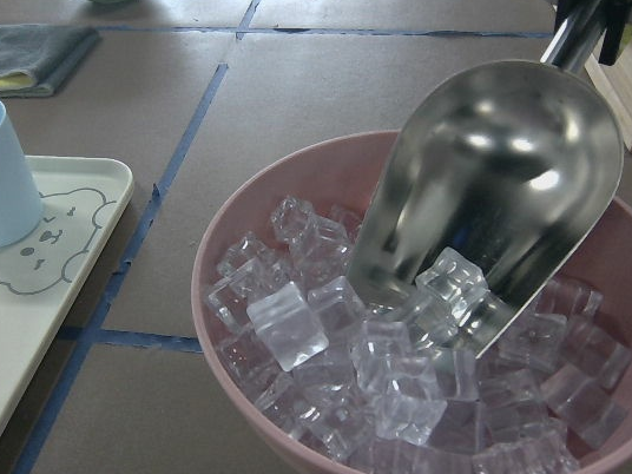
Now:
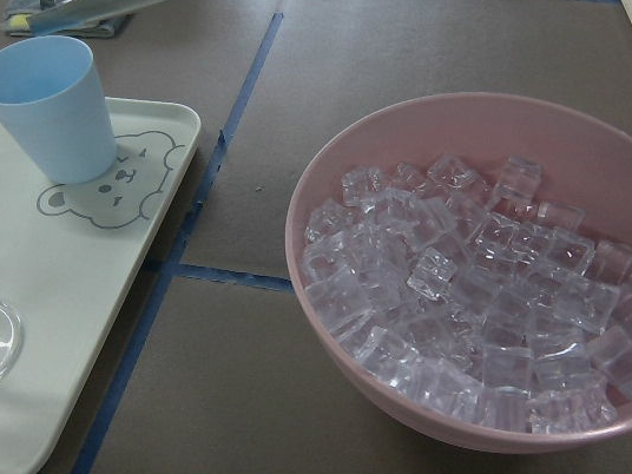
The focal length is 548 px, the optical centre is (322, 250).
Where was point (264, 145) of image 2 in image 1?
[201, 197]
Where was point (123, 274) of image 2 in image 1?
[37, 343]
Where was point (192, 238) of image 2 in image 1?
[117, 300]
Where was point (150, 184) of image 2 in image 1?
[75, 244]
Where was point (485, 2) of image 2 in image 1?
[431, 44]
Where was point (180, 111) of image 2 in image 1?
[113, 166]
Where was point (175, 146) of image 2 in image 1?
[105, 203]
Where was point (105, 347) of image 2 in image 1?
[10, 428]
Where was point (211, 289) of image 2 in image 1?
[133, 355]
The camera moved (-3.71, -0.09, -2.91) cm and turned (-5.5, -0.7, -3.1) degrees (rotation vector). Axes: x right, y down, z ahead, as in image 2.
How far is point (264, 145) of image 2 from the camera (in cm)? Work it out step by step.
Same point in image 1: (201, 197)
Lens distortion: small
Corrected for the turn = (201, 197) rotated by (5.5, 0.7, 3.1) degrees = (211, 137)
Shift in x = 211 - 264 = -53 px
Pixels from centre = 211 - 322 = -111 px
Depth = (focal length * move right - pixels from centre * move ahead) / shift = (548 * (-3.71) - (-111) * (-2.91)) / (-53) = (-2033.08 - 323.01) / (-53) = -2356.09 / (-53) = 44.5 cm
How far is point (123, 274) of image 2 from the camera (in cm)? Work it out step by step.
Same point in image 1: (37, 343)
Lens distortion: small
Corrected for the turn = (37, 343) rotated by (5.5, 0.7, 3.1) degrees = (45, 274)
Shift in x = 45 - 123 = -78 px
Pixels from centre = 45 - 322 = -277 px
Depth = (focal length * move right - pixels from centre * move ahead) / shift = (548 * (-3.71) - (-277) * (-2.91)) / (-78) = (-2033.08 - 806.07) / (-78) = -2839.15 / (-78) = 36.4 cm
